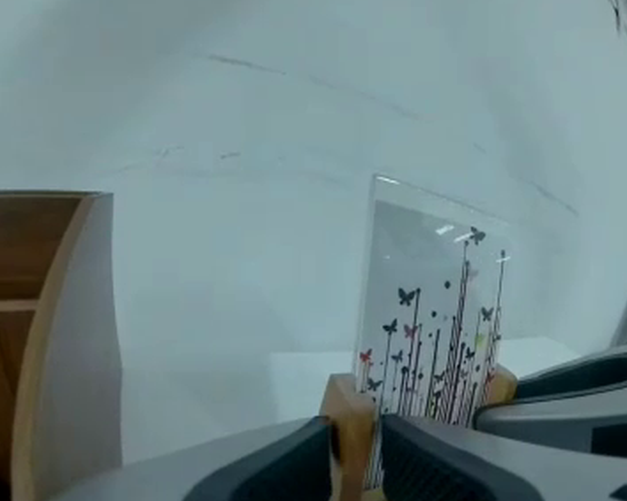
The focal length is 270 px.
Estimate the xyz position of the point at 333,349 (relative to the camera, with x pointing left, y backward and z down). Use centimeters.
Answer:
(-3.4, -45.4, 17.7)

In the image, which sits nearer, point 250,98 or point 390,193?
point 390,193

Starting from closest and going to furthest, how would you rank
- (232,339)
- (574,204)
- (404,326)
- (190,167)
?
(404,326) → (190,167) → (232,339) → (574,204)

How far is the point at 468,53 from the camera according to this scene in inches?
16.05

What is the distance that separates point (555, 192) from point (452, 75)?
1.449 feet

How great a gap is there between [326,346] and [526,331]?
633mm

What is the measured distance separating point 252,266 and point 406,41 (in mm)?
443

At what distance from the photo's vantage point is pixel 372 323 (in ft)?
0.33

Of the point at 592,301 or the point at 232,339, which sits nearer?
the point at 232,339

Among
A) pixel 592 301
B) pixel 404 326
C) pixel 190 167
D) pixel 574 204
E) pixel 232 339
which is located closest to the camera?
pixel 404 326

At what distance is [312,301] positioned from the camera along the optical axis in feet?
1.39

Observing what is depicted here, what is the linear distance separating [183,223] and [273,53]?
263 mm

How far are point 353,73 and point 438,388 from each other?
1.406 ft

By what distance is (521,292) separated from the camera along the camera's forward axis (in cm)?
57.3

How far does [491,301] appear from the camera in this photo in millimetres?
113

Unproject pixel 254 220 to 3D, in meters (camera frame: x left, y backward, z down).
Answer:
(0.083, -0.379, -0.043)

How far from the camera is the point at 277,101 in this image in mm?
355

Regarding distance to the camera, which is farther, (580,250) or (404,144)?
(580,250)

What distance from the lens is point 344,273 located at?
0.43 m

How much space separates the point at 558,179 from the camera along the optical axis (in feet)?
1.77

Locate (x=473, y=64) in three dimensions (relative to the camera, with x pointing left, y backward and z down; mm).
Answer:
(-293, -415, -374)

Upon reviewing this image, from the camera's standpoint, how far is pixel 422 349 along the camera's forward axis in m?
0.10

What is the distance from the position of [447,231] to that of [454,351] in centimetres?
5.6
